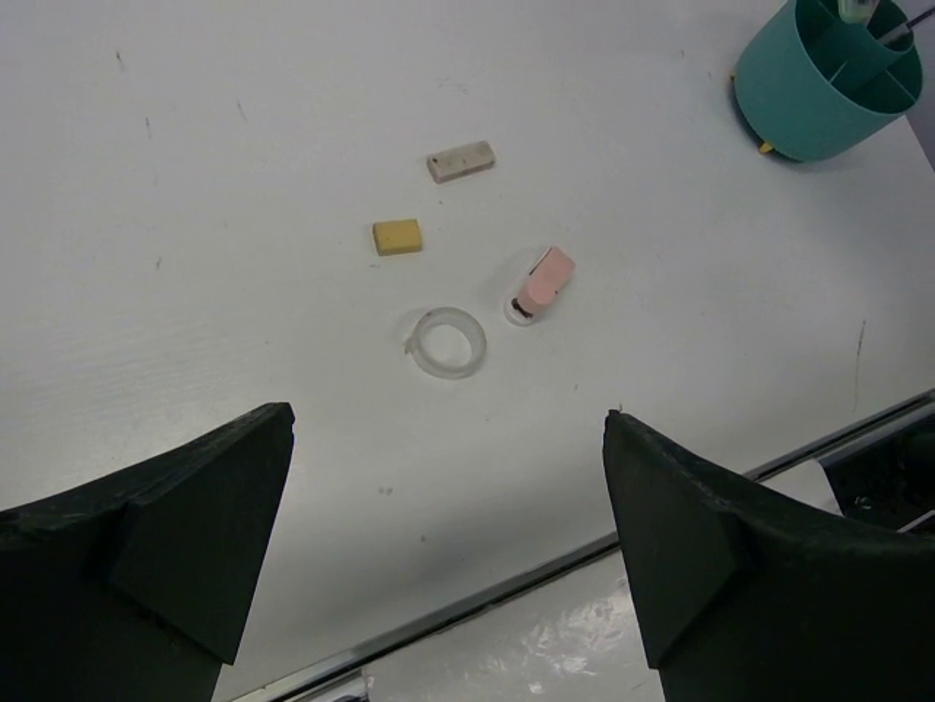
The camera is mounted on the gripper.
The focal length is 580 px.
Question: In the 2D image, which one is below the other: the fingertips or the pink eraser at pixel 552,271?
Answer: the fingertips

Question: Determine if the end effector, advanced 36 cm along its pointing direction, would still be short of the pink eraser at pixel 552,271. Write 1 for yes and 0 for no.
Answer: 0

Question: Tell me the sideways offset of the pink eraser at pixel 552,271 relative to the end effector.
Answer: right 6.7 cm

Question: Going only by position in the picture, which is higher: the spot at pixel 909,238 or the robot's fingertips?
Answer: the spot at pixel 909,238

